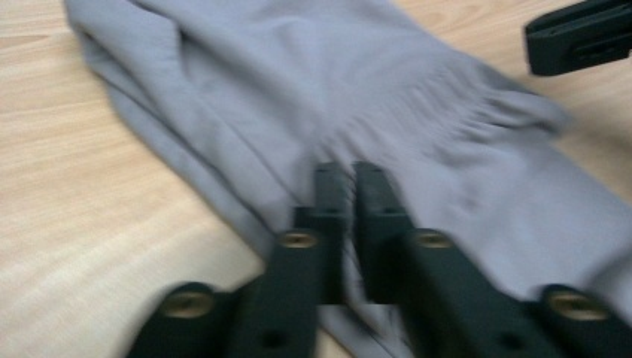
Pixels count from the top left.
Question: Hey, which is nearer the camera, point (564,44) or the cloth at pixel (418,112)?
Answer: point (564,44)

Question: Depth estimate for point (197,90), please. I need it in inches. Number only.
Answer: 7

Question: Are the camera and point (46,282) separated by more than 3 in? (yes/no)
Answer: Yes.

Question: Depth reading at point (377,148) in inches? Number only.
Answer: 7

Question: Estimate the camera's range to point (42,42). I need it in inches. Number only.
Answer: 8

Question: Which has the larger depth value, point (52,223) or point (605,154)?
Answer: point (605,154)

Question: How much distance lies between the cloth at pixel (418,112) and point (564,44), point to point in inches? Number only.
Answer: 3

